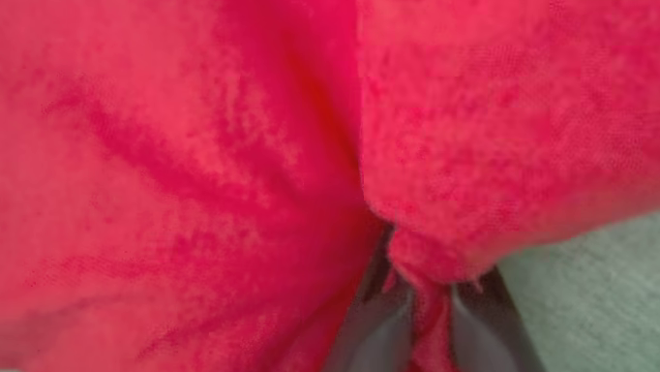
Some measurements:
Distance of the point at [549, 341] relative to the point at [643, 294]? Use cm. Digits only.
2.0
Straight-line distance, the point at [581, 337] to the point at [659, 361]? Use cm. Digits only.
1.6
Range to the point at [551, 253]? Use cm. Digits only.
8.4
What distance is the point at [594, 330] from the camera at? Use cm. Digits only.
8.4
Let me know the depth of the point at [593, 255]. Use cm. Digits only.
8.2
